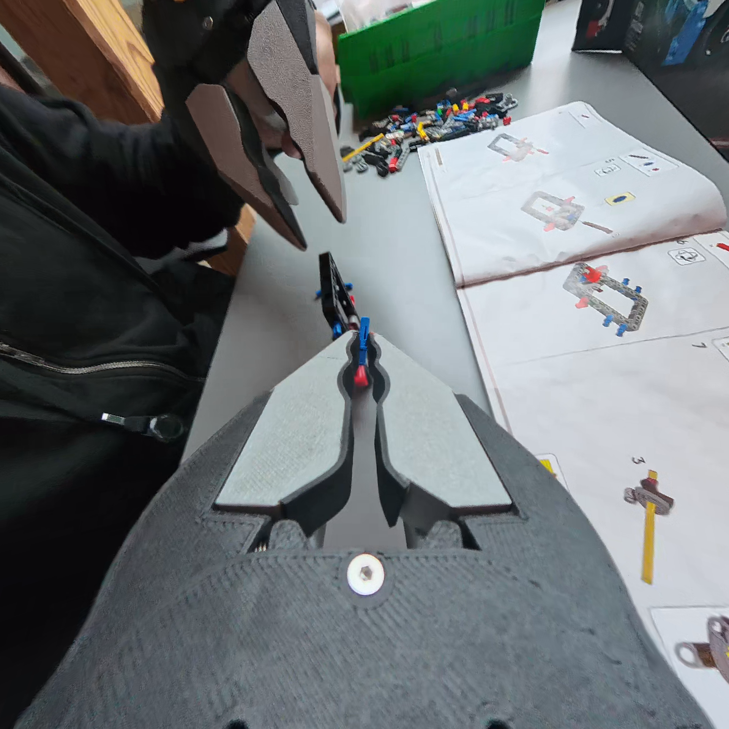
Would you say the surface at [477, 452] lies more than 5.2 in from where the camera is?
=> no
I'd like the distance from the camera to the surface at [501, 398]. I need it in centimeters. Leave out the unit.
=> 20.3
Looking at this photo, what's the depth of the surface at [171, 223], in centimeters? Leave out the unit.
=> 35.8
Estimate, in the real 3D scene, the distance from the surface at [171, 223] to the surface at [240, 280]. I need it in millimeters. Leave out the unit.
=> 100
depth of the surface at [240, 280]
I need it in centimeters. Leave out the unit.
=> 36.8
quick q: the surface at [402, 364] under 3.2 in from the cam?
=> no
